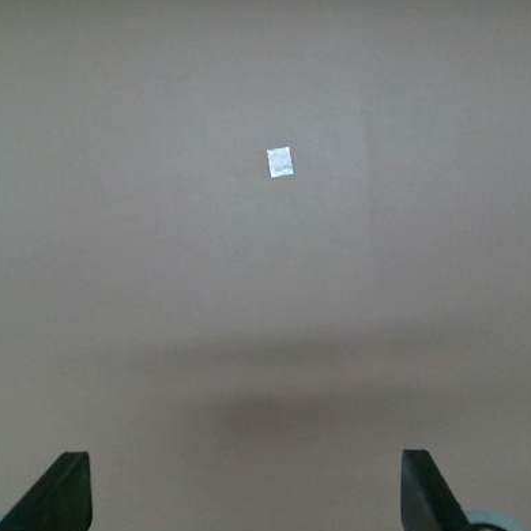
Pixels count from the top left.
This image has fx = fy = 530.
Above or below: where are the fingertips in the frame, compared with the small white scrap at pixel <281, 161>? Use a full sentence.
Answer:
The fingertips appear below the small white scrap at pixel <281, 161> in the frame.
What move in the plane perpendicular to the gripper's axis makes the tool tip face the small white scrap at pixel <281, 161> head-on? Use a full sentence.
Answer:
To center the small white scrap at pixel <281, 161> on the tool axis, the gripper moves 12 millimetres right and 135 millimetres up.
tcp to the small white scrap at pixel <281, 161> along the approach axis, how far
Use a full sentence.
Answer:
The axial distance from the jaws to the small white scrap at pixel <281, 161> is 406 millimetres.
